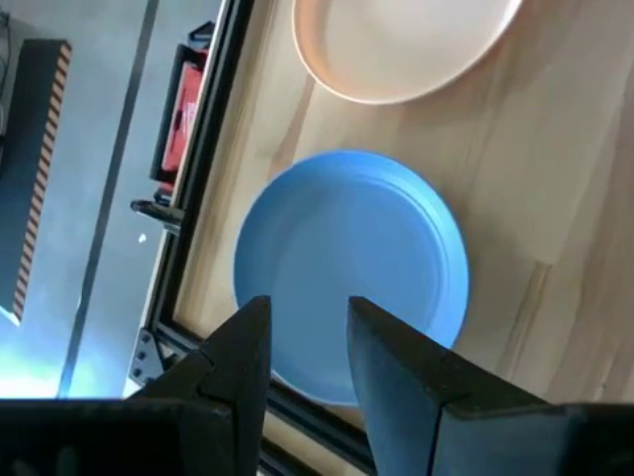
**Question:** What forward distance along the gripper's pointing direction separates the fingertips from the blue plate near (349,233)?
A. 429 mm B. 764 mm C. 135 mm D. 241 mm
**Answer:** D.

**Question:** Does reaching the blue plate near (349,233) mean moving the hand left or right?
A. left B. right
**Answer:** B.

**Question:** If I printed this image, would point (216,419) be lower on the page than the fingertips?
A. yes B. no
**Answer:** A.

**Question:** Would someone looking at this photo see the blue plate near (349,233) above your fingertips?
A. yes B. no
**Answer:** A.

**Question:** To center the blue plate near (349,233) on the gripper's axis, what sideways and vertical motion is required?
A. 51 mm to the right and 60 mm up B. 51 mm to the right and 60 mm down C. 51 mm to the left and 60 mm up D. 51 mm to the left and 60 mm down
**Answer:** B.

